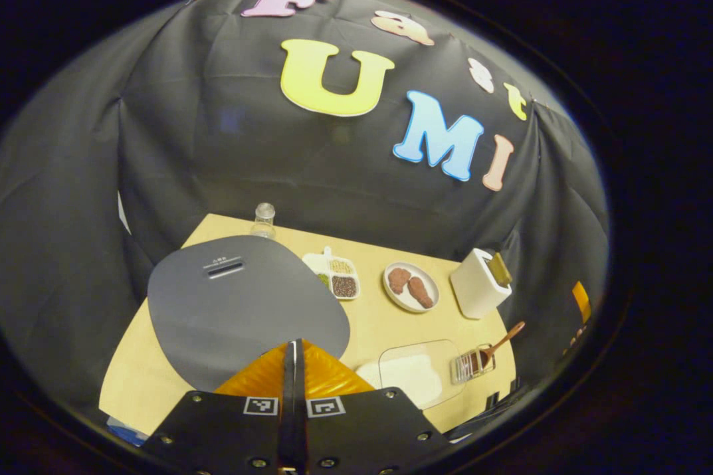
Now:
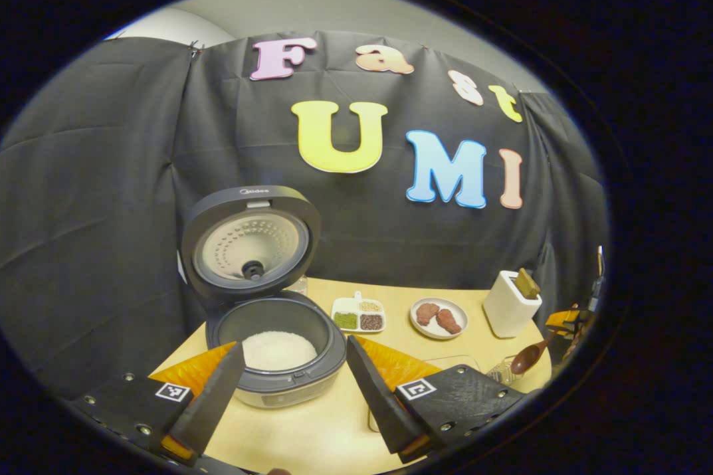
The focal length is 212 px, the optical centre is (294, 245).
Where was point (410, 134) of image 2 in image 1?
[411, 93]
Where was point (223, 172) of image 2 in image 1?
[181, 104]
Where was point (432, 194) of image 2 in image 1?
[420, 155]
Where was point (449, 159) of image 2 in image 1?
[446, 127]
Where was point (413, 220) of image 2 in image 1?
[394, 177]
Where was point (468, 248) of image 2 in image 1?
[443, 217]
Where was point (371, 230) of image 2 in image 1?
[347, 183]
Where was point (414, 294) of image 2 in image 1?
[385, 256]
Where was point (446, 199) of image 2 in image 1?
[432, 164]
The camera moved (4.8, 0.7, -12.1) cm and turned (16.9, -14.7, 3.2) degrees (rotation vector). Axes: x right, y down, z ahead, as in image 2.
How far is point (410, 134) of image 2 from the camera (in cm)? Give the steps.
In image 1: (411, 93)
Lens distortion: too large to triangulate
Estimated depth ≈ 59.8 cm
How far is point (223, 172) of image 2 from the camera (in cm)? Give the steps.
In image 1: (181, 104)
Lens distortion: too large to triangulate
Estimated depth ≈ 79.9 cm
